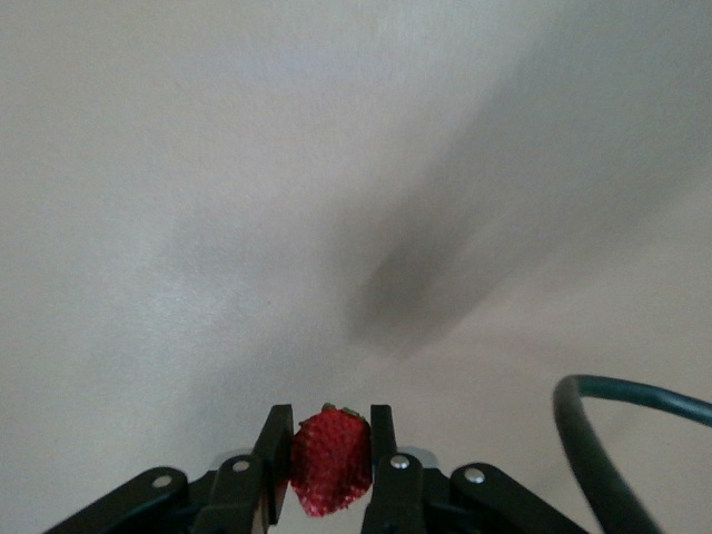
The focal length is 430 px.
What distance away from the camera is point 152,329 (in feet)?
0.69

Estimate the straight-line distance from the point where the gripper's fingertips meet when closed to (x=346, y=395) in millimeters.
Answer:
58

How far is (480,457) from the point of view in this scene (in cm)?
23.1

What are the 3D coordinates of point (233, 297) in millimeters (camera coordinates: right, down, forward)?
(-60, 14, 204)

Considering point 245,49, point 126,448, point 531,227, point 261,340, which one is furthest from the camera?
point 126,448

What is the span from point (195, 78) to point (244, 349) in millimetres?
124

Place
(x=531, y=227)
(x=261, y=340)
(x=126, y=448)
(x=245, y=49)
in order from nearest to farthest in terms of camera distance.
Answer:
(x=245, y=49), (x=531, y=227), (x=261, y=340), (x=126, y=448)

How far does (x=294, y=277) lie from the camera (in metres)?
0.20

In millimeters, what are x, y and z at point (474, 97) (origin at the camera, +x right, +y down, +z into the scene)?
(46, -69, 172)

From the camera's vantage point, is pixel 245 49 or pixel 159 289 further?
pixel 159 289

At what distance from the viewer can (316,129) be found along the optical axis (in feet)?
0.58

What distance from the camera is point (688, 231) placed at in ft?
0.61

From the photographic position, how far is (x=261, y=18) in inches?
6.46

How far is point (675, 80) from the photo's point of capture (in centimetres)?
16.8

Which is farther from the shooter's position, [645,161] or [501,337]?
[501,337]

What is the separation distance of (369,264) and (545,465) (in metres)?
0.15

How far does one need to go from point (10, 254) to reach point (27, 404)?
0.09 meters

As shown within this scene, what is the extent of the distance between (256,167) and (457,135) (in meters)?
0.09

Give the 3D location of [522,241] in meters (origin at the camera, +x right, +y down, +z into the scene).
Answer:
(0.073, -0.012, 0.191)

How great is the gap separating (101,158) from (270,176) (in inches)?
2.89

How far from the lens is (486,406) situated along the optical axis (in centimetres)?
22.1

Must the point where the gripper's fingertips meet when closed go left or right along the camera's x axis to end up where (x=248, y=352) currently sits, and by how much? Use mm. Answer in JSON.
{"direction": "left", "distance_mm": 44}

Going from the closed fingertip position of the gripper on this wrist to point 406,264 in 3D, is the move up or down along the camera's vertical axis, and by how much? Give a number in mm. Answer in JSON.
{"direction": "up", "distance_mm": 62}

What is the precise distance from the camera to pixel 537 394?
21.6 centimetres

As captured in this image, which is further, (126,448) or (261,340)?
(126,448)

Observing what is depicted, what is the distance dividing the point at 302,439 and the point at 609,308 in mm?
153

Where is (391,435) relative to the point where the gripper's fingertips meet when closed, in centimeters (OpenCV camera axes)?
(2.1, -0.7, -2.9)
